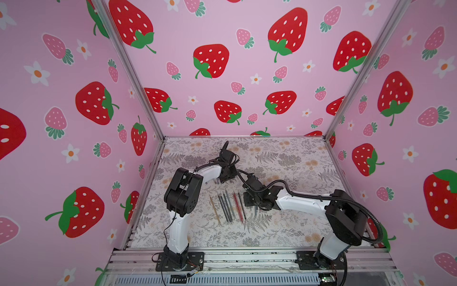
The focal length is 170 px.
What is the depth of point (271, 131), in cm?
124.5
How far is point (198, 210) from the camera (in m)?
0.906
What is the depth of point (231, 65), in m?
0.902
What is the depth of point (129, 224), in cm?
90.2
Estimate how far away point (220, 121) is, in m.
1.174
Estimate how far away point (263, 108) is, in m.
1.106
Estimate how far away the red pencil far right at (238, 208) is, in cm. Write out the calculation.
Actual span: about 17.6 cm
Edges: (234, 192), (243, 225)
Span in the image = sqrt((243 - 234)^2 + (225 - 192)^2) = 34 px
Distance = focal length * actual span / span in the image = 170 * 17.6 / 34 = 88.0 cm
